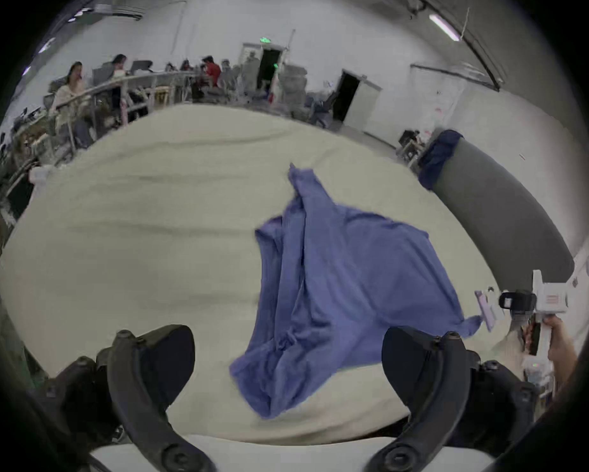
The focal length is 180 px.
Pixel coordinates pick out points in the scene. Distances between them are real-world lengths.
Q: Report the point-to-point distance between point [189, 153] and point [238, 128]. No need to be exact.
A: 34cm.
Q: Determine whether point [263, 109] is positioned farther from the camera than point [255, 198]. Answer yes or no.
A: Yes.
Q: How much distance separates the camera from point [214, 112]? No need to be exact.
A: 81cm.
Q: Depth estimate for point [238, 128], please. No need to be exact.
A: 65cm.
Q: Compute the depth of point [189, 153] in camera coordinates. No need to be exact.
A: 41cm.
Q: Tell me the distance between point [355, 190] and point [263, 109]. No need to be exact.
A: 430cm.
